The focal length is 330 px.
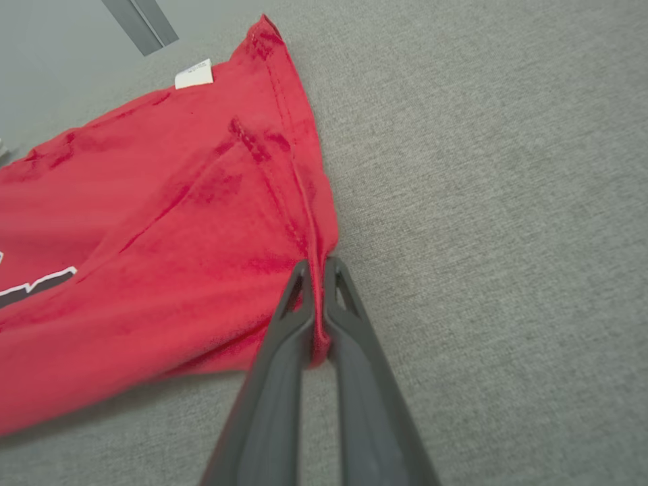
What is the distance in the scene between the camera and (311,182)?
0.494ft

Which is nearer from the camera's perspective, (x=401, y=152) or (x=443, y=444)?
(x=443, y=444)

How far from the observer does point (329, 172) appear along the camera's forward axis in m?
0.163

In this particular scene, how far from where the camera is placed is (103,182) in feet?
0.646

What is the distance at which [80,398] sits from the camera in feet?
0.400

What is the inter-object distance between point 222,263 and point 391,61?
150 mm

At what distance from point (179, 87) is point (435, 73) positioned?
0.166m

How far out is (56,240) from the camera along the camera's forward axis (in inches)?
7.08

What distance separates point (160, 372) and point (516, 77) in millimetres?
206

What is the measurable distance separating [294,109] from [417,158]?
7.5 centimetres

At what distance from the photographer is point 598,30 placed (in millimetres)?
167

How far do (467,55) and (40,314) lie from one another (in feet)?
0.834

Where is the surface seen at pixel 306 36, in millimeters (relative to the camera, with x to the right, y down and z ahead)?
(-12, -147, 234)

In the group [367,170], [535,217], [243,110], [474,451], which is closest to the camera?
[474,451]

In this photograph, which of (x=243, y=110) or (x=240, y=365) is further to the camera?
(x=243, y=110)

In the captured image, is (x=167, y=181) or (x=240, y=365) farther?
(x=167, y=181)

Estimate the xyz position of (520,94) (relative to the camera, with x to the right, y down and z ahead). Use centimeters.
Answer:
(9.2, -6.9, 15.8)

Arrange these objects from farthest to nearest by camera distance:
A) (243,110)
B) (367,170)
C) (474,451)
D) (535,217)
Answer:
(243,110) → (367,170) → (535,217) → (474,451)

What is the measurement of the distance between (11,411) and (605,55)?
307 mm

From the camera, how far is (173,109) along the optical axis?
21.5cm

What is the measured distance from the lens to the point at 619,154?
133mm

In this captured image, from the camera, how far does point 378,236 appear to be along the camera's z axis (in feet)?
0.463

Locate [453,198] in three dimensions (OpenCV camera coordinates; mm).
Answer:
(54, -19, 141)
